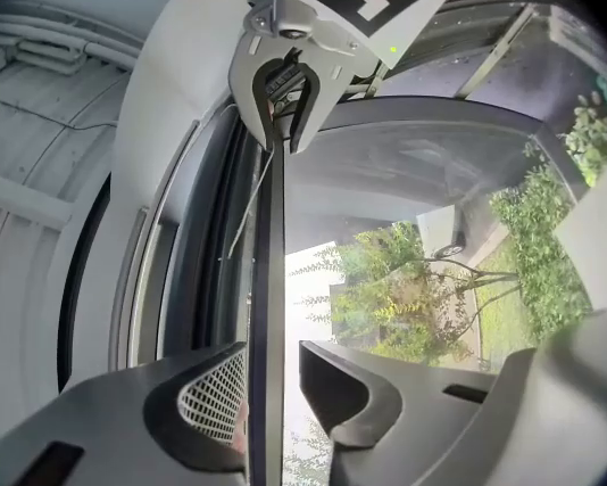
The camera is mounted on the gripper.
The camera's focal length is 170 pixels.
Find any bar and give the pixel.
[268, 240]
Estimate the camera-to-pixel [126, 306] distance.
5.9 in
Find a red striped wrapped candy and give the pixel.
No red striped wrapped candy in view, so I can't say.
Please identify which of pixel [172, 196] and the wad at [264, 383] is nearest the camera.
I can't find the wad in this picture.
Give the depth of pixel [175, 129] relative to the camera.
13.4 in
